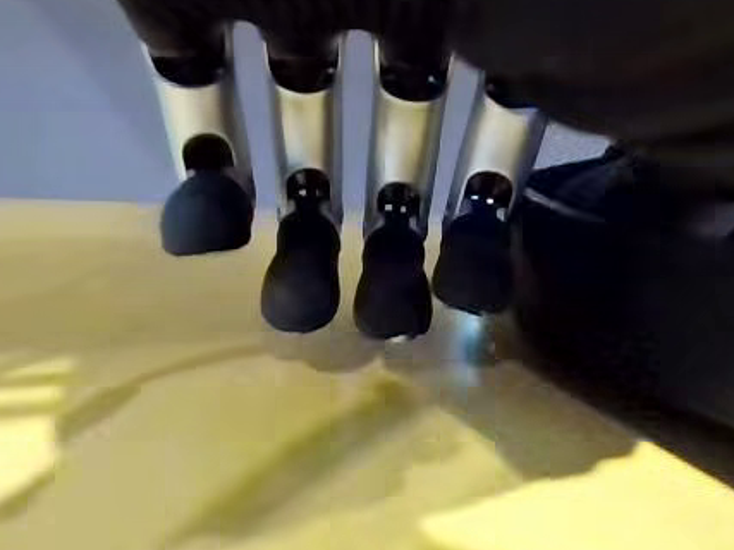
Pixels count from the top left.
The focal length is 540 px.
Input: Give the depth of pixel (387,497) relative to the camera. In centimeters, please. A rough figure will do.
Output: 8
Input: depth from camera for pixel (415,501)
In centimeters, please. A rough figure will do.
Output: 8
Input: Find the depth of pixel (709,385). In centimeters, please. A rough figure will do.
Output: 6
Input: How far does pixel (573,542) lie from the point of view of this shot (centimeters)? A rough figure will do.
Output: 6
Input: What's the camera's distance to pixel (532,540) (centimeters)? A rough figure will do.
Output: 6
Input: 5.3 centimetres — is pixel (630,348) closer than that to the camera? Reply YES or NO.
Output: NO
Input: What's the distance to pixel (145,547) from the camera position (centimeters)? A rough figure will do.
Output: 7
